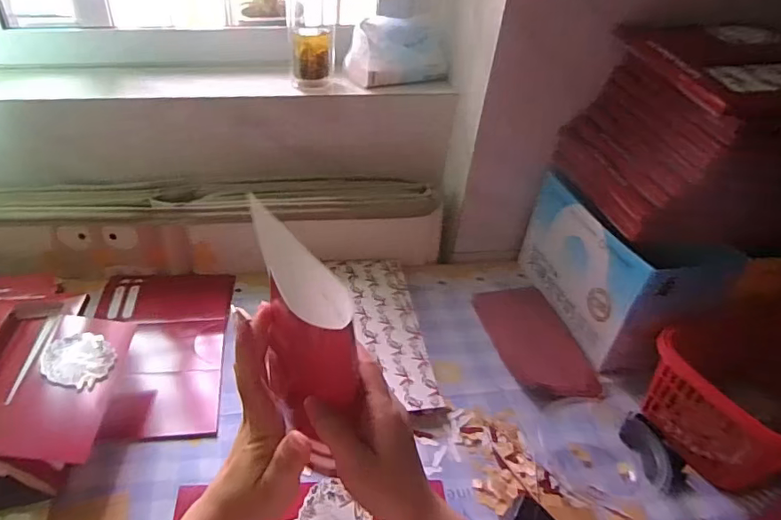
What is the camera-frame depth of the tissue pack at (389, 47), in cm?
74.2
